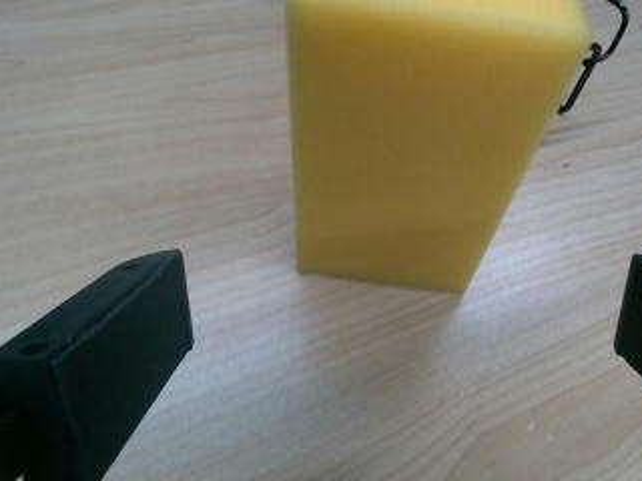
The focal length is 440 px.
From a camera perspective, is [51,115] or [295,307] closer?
[295,307]

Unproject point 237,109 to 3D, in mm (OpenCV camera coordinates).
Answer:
(-45, -72, 244)

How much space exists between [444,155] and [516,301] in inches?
3.38

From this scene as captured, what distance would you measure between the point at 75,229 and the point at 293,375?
113mm

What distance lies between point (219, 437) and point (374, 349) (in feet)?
0.196

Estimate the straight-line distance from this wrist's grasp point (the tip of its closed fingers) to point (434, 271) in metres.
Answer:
0.059

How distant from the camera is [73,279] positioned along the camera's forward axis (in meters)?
0.177

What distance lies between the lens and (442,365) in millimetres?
157

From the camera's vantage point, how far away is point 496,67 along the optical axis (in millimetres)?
99

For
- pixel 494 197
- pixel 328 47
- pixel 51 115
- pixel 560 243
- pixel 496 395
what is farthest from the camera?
pixel 51 115

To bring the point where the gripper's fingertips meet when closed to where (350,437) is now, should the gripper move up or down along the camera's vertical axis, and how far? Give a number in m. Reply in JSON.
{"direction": "down", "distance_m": 0.057}

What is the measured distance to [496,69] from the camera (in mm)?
99

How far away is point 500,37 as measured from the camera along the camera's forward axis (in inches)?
3.69

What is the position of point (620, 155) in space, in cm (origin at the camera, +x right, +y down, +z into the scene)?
(17.0, -4.8, 23.1)

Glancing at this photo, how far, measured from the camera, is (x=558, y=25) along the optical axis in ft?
0.301

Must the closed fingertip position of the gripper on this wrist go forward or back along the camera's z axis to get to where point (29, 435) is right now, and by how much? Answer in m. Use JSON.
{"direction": "back", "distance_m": 0.052}

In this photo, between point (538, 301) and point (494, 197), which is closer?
point (494, 197)

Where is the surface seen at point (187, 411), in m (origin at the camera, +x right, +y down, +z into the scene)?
(-0.043, 0.056, 0.147)

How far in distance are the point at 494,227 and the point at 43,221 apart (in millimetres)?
182

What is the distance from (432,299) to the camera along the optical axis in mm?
174

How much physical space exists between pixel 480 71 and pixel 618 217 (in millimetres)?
154

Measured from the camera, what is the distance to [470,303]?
17.3 cm

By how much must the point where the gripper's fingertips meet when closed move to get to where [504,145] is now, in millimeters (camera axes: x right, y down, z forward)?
(30, -34, 2)

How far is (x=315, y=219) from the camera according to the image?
5.98 inches

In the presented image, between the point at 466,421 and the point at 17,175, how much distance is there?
8.58 inches

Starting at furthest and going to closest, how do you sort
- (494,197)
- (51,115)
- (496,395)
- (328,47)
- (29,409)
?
(51,115) > (496,395) > (494,197) > (328,47) > (29,409)

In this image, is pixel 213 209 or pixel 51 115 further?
pixel 51 115
